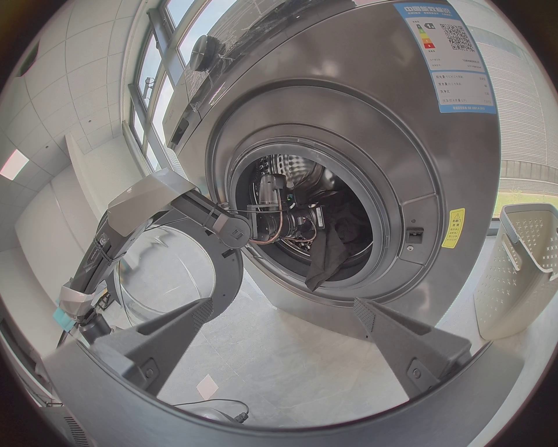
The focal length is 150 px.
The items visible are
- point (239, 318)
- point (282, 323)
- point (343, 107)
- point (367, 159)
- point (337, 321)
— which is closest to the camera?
point (343, 107)

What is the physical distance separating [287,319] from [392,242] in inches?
22.48

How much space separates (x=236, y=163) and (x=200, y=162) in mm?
118

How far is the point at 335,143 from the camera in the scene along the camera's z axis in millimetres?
147

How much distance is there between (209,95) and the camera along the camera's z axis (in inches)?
6.78

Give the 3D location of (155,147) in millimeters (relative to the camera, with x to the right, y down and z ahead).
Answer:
(-2061, -1272, 1915)

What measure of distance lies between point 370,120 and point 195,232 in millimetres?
387

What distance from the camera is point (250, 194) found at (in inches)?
13.71

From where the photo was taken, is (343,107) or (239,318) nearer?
(343,107)

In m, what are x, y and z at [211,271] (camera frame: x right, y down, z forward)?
(-0.186, 0.130, 0.383)

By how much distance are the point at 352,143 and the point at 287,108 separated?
8.2 cm

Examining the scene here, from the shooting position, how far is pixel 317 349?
0.426 metres

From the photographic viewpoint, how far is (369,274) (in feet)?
0.736

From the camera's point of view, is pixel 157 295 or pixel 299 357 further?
pixel 299 357

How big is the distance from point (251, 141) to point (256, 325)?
709 mm

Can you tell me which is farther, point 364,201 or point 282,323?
point 282,323

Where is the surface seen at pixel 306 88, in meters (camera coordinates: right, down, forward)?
(0.027, -0.136, 0.120)

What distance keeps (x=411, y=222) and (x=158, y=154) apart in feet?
10.216

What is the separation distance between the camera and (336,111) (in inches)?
4.84

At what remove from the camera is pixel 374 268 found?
21.2 cm

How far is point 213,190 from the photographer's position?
0.341 metres

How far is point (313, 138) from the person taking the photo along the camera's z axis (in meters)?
0.157

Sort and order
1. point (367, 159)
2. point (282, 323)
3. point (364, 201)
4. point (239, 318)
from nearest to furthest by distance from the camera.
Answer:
point (367, 159), point (364, 201), point (282, 323), point (239, 318)
